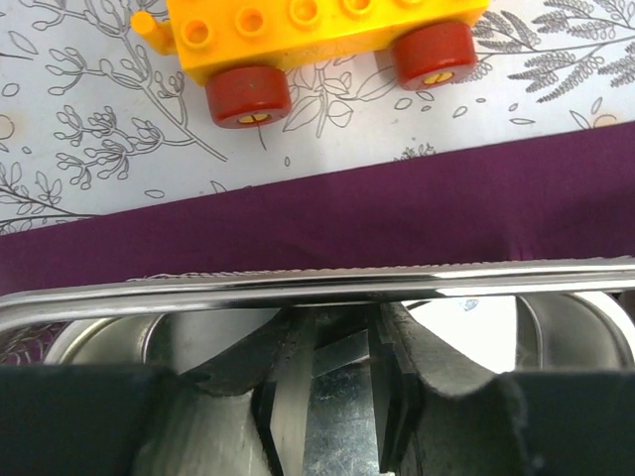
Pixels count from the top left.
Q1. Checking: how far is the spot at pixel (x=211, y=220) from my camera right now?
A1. About 0.159 m.

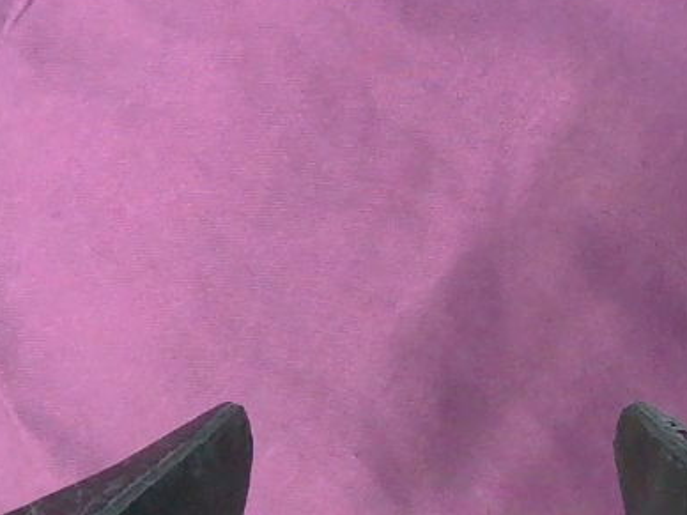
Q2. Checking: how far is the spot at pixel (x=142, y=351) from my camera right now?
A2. About 0.255 m.

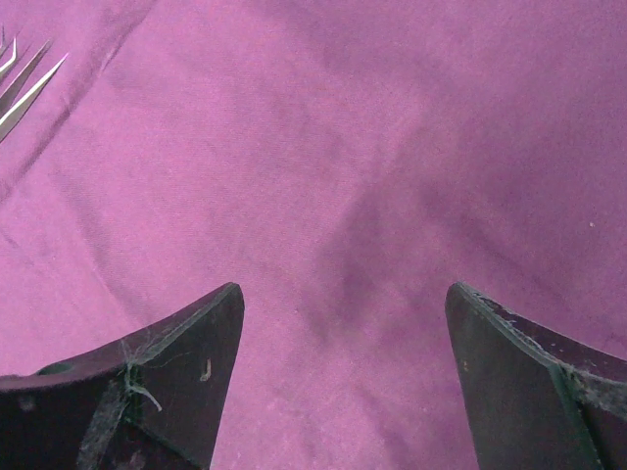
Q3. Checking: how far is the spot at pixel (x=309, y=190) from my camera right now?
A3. About 0.232 m.

